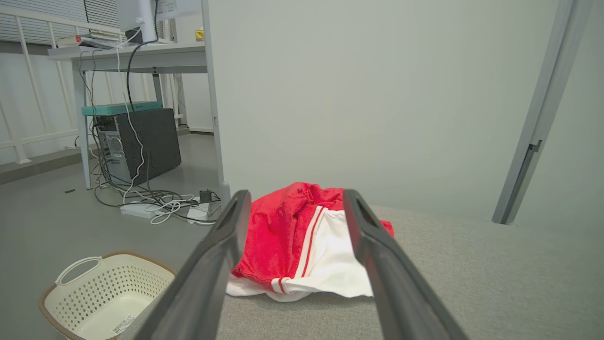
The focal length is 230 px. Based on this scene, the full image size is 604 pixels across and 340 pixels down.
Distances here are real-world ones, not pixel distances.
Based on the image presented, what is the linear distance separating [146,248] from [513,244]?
116.6 centimetres

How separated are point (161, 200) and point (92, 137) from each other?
605 mm

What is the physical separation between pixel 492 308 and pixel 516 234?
239 millimetres

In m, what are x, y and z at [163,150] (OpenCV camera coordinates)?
(-1.020, -0.219, 1.698)

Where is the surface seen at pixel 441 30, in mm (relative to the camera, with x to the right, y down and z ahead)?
(367, -390, 586)

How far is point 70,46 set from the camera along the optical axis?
102.2 centimetres

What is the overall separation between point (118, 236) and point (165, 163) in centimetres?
86.2

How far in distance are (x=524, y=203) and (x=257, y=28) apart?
976 mm

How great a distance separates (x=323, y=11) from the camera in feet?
2.119

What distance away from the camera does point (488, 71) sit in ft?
1.920

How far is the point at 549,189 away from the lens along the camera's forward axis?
63.3 centimetres

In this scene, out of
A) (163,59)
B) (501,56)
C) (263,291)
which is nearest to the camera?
(263,291)

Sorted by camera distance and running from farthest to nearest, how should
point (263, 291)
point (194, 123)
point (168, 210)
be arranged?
point (194, 123)
point (168, 210)
point (263, 291)

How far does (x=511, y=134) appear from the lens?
0.615 meters

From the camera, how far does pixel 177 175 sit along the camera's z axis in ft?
5.711

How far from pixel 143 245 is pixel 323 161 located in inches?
32.71

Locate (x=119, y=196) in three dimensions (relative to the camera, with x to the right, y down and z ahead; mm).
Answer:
(-1104, 100, 1377)

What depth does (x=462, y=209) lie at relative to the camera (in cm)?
71.8

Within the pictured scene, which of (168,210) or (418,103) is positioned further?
(168,210)

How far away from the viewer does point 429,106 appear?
0.653 metres

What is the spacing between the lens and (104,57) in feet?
3.238

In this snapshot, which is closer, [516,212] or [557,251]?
[557,251]

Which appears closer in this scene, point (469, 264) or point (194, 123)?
point (469, 264)
